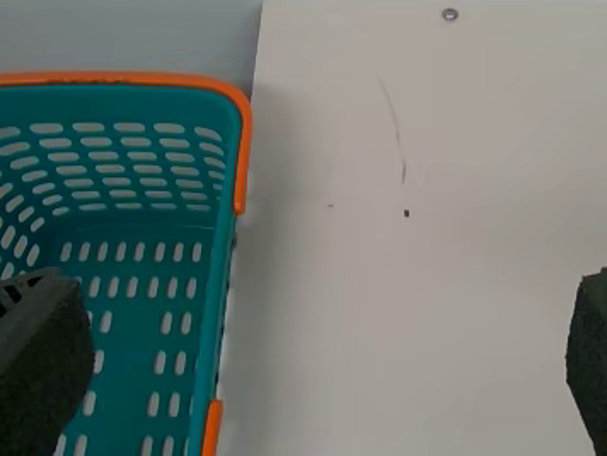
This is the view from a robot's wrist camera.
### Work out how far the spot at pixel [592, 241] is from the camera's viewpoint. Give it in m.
0.474 m

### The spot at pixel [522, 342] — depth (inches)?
17.5 in

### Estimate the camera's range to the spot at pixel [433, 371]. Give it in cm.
44.1 cm

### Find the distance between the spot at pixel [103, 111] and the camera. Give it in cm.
54.8 cm

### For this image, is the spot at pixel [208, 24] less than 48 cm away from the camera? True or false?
false

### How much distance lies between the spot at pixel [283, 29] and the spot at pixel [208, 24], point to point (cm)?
9.7 cm

